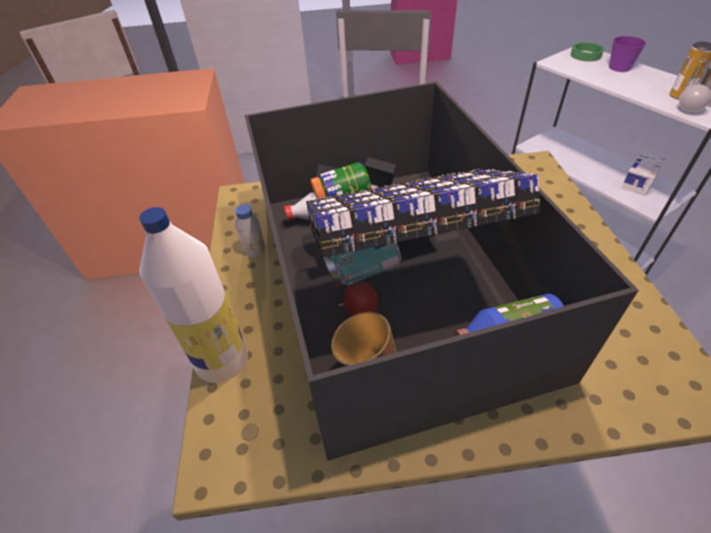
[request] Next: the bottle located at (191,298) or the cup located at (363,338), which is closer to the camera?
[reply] bottle
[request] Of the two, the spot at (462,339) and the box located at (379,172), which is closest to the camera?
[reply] spot at (462,339)
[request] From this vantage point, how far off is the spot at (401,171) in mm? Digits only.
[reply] 1063
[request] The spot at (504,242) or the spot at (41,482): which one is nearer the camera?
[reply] spot at (504,242)
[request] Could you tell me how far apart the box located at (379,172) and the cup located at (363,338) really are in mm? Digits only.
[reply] 388
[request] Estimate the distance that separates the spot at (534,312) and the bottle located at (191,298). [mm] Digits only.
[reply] 464
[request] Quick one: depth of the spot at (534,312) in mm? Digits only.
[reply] 627
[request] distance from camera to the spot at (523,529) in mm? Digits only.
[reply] 1319
